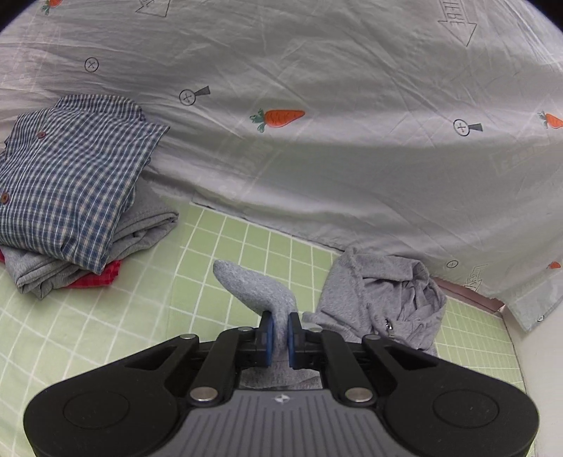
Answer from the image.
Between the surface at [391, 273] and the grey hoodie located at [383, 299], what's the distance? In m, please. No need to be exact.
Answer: 0.05 m
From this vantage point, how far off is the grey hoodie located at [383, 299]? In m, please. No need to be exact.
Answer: 0.43 m
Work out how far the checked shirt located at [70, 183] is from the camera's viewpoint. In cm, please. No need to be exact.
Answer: 19 cm
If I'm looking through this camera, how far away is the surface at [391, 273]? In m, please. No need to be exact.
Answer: 0.45 m
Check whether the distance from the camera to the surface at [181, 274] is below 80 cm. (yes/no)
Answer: yes
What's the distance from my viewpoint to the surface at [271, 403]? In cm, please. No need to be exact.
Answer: 6 cm
